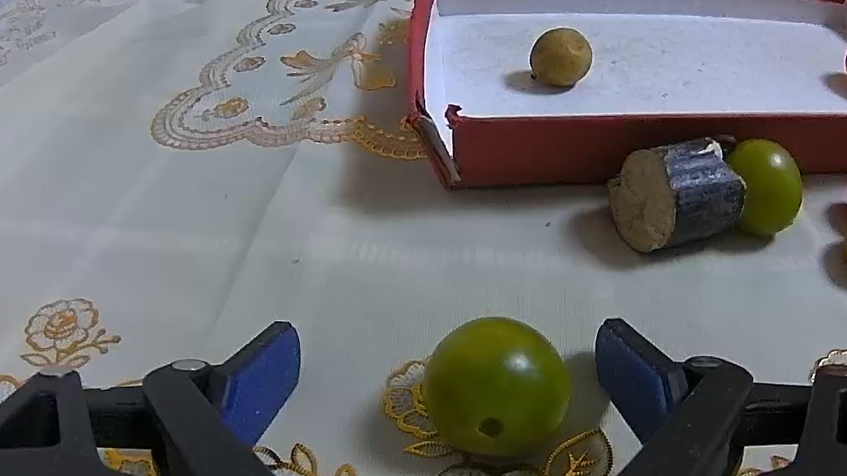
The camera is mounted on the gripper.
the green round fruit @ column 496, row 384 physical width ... 34mm
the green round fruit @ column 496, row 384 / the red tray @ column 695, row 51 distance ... 271mm
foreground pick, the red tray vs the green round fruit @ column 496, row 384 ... the green round fruit
